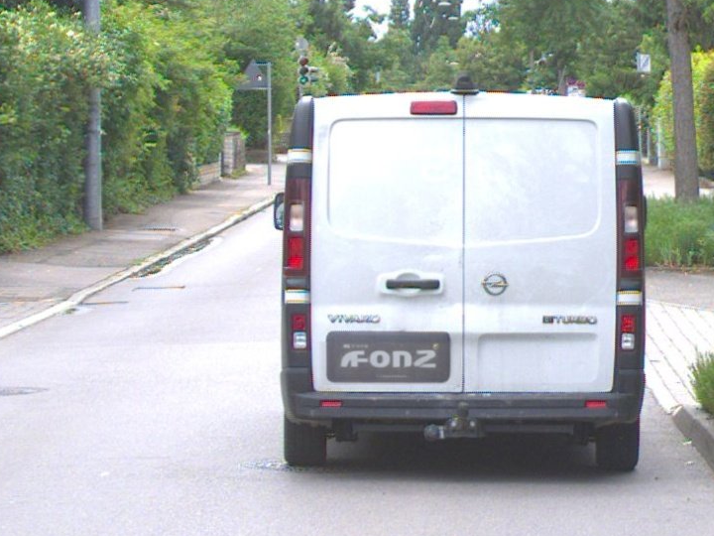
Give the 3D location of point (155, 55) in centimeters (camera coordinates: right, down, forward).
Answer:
(-323, -339, 5467)

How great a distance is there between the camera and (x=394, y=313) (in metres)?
16.4

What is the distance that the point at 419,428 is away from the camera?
1628 centimetres

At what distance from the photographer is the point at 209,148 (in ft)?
234

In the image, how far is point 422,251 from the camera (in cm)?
1638

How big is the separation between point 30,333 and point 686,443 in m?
12.3

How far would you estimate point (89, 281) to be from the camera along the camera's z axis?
129 feet

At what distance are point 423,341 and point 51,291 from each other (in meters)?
21.3

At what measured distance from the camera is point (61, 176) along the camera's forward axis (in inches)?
1918

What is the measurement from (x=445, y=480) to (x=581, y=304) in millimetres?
1210

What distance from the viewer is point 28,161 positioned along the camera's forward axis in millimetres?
45190

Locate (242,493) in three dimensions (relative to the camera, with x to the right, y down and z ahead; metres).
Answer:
(-0.54, 1.07, 16.23)

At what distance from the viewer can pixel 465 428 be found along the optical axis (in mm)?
16281

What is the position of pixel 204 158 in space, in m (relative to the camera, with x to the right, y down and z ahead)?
(-3.17, -2.27, 71.33)

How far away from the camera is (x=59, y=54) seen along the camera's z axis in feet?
147
